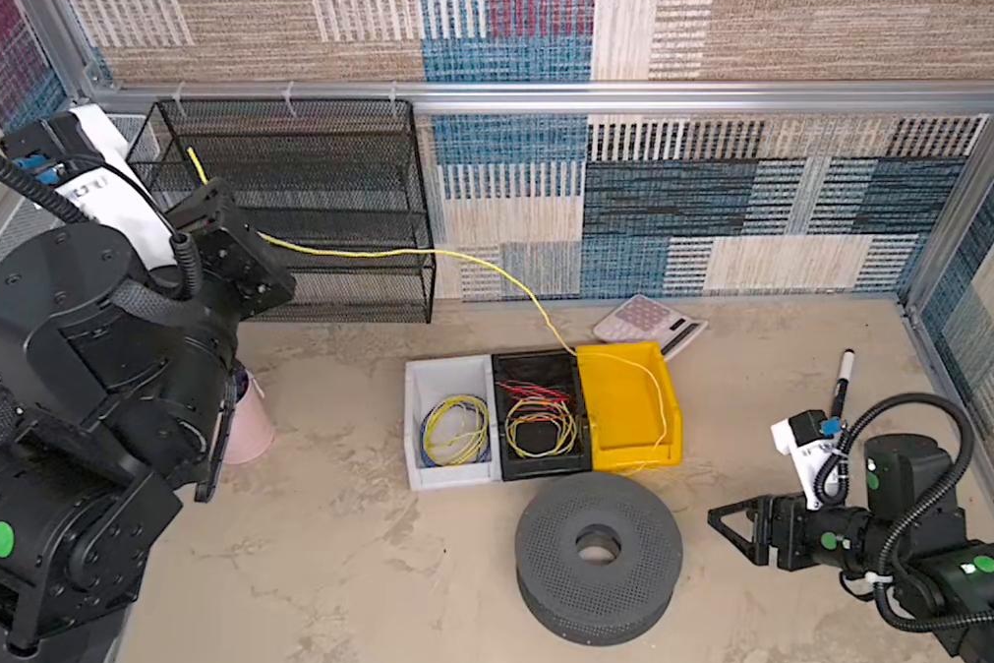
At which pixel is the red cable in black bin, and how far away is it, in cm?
(532, 391), 101.6 cm
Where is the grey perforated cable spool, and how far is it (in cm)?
(600, 556), 93.4 cm
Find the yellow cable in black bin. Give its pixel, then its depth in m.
(533, 408), 1.062 m
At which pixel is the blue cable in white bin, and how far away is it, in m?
(480, 405), 1.031 m
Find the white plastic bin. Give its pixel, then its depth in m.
(426, 381), 1.071 m
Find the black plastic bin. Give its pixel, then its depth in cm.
(539, 396), 101.1 cm
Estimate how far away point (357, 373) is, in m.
1.147
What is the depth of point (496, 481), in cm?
98.6
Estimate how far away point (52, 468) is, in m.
0.343
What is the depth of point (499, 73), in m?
0.968
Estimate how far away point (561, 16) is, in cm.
91.5
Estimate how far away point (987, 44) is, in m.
0.957
